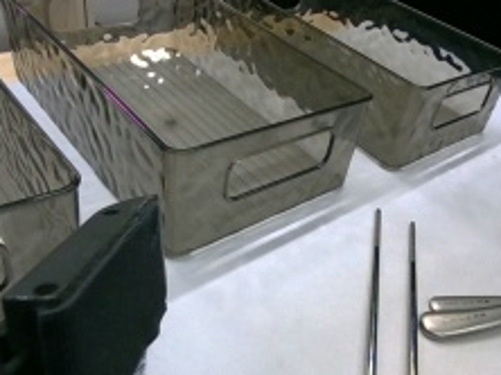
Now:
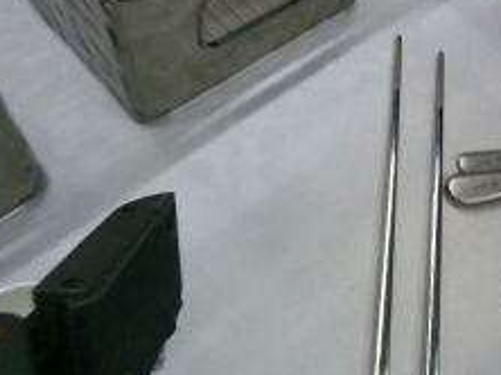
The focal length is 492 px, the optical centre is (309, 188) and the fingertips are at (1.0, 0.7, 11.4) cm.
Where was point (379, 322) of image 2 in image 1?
out of view
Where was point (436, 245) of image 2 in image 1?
[414, 368]
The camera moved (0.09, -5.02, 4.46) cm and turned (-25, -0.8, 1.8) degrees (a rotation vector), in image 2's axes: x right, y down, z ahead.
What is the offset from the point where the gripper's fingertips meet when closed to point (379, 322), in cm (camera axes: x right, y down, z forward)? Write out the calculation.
In image 1: out of view, so can't triangulate
Depth ≈ 20.5 cm
Right of the camera = (x - centre x) × depth / focal length = (379 - 309) × 20.5 / 492 = 2.9 cm
Down from the camera = (y - centre y) × depth / focal length = (322 - 188) × 20.5 / 492 = 5.6 cm
From the fingertips = (right, down, depth) - fingertips = (2.9, 5.6, 20.5) - (1.0, 0.7, 11.4) = (1.9, 4.9, 9.1) cm
If I closed now, would that point be between the fingertips? no
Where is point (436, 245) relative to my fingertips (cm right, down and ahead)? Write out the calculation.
In image 1: (414, 368)
Lens distortion: small
Without the rotation = (414, 368) rotated by (25, 0.8, -1.8) degrees = (417, 143)
Shift in y = 143 - 245 = -102 px
Pixels from centre = 143 - 188 = -45 px
Depth = (focal length × move down - pixels from centre × move ahead) / shift = (492 × (-5.02) - (-45) × 4.46) / (-102) = (-2469.84 - (-200.7)) / (-102) = -2269.14 / (-102) = 22.2 cm
Right of the camera = (x - centre x) × depth / focal length = (436 - 309) × 22.2 / 492 = 5.7 cm
Down from the camera = (y - centre y) × depth / focal length = (245 - 188) × 22.2 / 492 = 2.6 cm
From the fingertips = (right, down, depth) - fingertips = (5.7, 2.6, 22.2) - (1.0, 0.7, 11.4) = (4.7, 1.9, 10.8) cm
If I closed now, would that point be between the fingertips? no
